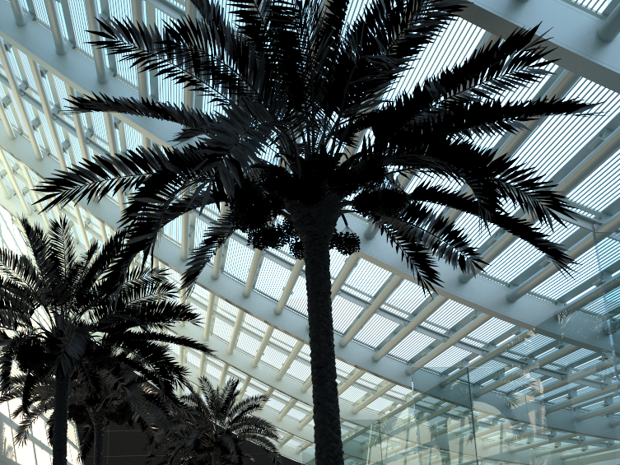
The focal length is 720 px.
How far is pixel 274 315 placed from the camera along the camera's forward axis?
1888 cm

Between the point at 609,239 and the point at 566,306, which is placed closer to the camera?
the point at 609,239

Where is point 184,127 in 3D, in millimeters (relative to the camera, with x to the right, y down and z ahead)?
(-2292, -1884, 13346)

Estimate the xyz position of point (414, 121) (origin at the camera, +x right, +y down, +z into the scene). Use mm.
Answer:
(942, -987, 6834)

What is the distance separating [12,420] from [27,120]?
7.47m

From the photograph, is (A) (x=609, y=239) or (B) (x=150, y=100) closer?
(A) (x=609, y=239)

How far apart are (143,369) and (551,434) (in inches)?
367

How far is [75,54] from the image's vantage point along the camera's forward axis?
13915 millimetres

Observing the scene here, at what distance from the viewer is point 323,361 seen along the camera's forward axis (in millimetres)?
6576

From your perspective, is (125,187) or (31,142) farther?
(31,142)

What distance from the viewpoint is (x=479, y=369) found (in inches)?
236

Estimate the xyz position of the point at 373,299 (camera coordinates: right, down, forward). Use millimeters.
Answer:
(1444, 1526, 16444)

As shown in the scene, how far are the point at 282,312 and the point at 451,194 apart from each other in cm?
1211

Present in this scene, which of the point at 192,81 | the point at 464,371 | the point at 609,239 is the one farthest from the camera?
the point at 192,81

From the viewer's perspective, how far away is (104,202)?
63.5ft

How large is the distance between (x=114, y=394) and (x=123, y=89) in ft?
22.3

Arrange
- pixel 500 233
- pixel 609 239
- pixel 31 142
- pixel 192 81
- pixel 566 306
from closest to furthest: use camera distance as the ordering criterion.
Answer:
pixel 609 239, pixel 192 81, pixel 500 233, pixel 566 306, pixel 31 142

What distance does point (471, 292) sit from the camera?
1336 cm

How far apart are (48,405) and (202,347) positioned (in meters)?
5.12

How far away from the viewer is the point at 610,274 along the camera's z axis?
353cm

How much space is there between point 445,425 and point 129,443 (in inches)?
1241

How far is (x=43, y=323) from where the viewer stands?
1203 inches

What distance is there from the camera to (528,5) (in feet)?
26.2
